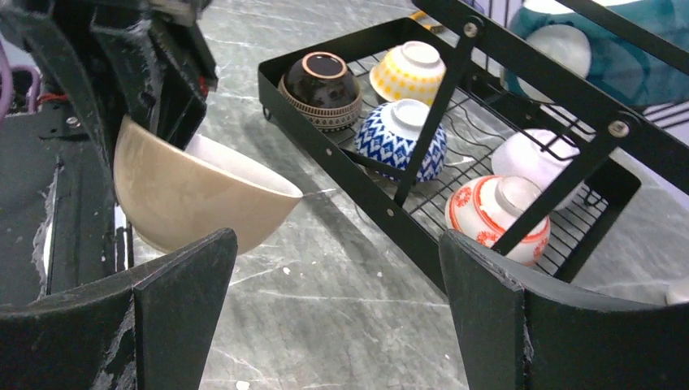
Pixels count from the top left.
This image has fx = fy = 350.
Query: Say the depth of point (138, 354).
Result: Roughly 8.3cm
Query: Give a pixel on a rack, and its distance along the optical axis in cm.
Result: (358, 182), 36.5cm
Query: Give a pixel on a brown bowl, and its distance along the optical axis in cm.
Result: (321, 77), 40.7cm
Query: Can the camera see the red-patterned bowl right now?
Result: Yes
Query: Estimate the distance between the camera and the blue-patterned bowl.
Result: Roughly 39.1cm
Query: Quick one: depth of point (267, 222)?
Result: Roughly 20.2cm
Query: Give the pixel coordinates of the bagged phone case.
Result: No bagged phone case visible
